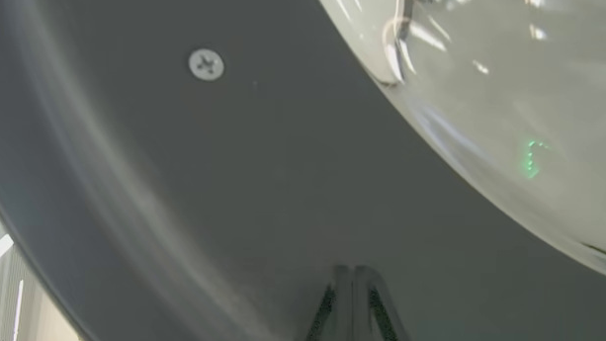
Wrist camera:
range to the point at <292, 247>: 4 inches.
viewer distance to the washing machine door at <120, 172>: 4 inches.
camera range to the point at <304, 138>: 4 inches.
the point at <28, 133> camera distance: 4 inches.
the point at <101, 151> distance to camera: 4 inches.
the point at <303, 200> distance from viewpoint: 4 inches.
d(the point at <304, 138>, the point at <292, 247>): 1 inch.
